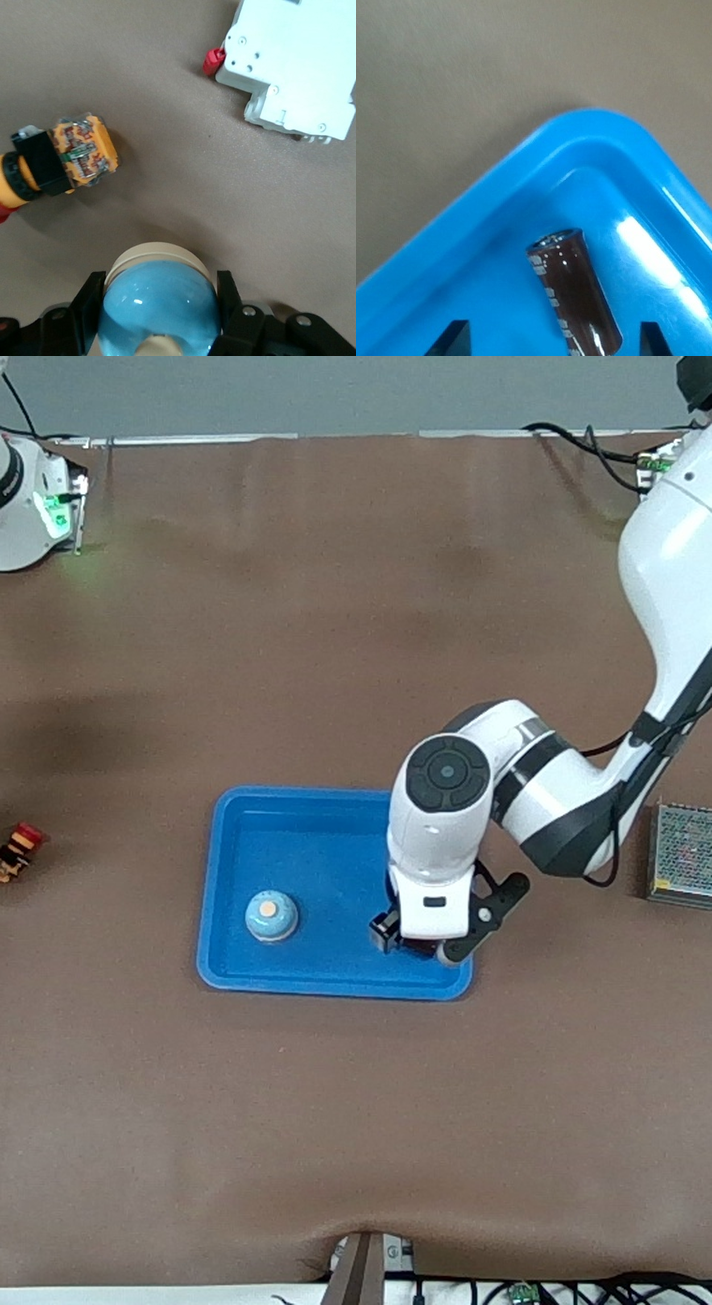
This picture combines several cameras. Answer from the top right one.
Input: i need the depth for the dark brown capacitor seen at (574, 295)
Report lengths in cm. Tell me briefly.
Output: Maybe 16.6 cm.
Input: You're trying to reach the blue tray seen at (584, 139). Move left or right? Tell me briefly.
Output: Right!
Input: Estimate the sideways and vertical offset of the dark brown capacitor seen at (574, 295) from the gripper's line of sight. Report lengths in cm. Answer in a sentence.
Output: Translate 0.9 cm to the right and 2.3 cm up.
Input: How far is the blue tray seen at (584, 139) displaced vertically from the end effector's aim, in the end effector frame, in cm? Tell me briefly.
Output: About 9.3 cm up.
